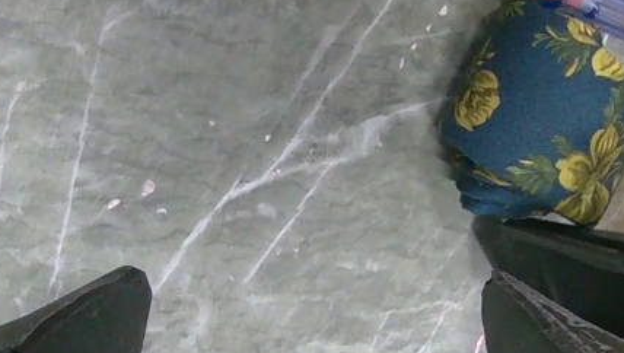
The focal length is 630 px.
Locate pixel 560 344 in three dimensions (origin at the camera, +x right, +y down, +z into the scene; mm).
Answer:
(39, 26, 95)

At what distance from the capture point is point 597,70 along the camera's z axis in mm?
228

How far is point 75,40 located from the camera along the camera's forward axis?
21.1cm

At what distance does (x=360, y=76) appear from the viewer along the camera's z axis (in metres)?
0.261

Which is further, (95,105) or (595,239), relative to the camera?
(595,239)

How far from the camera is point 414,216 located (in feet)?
0.946

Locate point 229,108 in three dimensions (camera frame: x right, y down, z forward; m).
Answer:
(-0.031, -0.025, 0.239)

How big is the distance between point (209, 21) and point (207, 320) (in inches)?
4.54

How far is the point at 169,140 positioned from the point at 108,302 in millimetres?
113

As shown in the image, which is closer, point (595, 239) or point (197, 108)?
point (197, 108)

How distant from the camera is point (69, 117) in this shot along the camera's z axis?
0.704 ft

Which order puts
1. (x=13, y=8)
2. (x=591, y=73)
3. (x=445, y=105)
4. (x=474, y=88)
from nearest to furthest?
(x=13, y=8) < (x=591, y=73) < (x=474, y=88) < (x=445, y=105)

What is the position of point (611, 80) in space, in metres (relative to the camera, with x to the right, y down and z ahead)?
(0.110, -0.035, 0.227)

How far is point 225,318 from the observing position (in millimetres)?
256

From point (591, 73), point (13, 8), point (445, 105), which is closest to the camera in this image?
point (13, 8)

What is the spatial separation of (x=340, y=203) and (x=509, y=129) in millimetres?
77

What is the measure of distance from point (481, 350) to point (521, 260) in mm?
79

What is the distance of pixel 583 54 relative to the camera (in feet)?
0.761

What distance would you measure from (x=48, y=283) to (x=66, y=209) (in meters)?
0.027

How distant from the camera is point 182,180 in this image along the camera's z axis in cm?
23.6

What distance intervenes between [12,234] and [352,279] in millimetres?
138

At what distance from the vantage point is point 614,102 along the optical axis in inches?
8.99

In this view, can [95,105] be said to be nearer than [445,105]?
Yes
